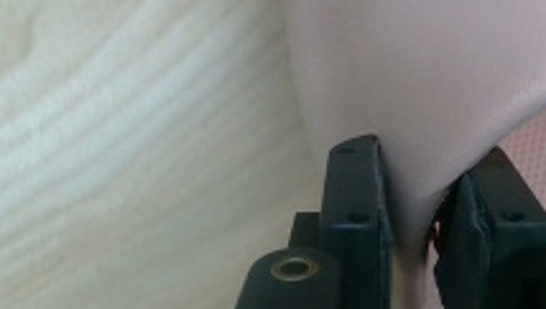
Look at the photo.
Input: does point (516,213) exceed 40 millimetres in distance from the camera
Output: Yes.
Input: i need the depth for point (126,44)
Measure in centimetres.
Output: Approx. 20.4 centimetres.
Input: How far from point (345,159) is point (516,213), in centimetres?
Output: Approx. 3.5 centimetres.
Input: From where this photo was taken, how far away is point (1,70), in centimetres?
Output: Approx. 20.8 centimetres.
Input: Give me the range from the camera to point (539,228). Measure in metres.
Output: Approx. 0.074 metres.
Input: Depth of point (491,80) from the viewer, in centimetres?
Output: Approx. 9.1 centimetres.
